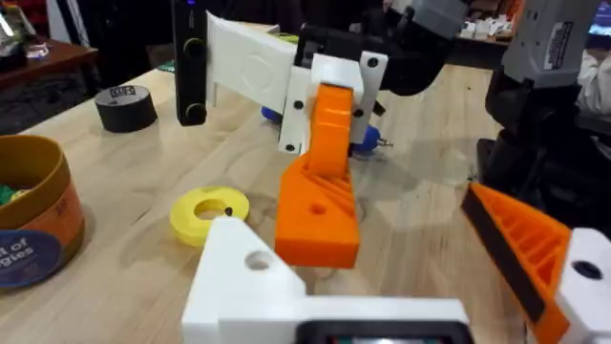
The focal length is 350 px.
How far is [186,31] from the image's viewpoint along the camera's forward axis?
306 millimetres

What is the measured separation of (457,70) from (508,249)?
2.645 ft

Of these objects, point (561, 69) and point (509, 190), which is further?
point (509, 190)

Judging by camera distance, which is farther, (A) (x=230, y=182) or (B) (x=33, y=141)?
(A) (x=230, y=182)

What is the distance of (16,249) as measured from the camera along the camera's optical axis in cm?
30.0

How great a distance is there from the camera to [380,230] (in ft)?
1.322

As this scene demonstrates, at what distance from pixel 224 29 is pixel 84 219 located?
0.926ft

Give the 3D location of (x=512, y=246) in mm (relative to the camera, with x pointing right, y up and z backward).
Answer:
(99, -33, -165)

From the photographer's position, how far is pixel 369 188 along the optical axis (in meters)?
0.468

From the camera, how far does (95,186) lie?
457mm

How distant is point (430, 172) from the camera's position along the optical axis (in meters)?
0.500

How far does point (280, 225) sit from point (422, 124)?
52.4 centimetres

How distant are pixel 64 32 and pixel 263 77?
322.3cm

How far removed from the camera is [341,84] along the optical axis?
0.683ft

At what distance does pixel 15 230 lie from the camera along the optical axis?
0.292 m

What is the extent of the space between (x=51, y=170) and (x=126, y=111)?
0.202 m

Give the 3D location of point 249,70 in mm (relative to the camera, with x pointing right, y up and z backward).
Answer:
(-46, 91, -300)

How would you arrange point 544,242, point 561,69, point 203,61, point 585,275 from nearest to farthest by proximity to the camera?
1. point 585,275
2. point 544,242
3. point 203,61
4. point 561,69

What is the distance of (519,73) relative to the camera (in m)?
0.371

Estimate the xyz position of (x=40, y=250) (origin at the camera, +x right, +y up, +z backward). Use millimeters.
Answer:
(-240, -69, -318)

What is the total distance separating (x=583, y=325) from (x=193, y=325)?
134 millimetres

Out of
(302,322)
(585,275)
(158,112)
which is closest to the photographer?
(302,322)
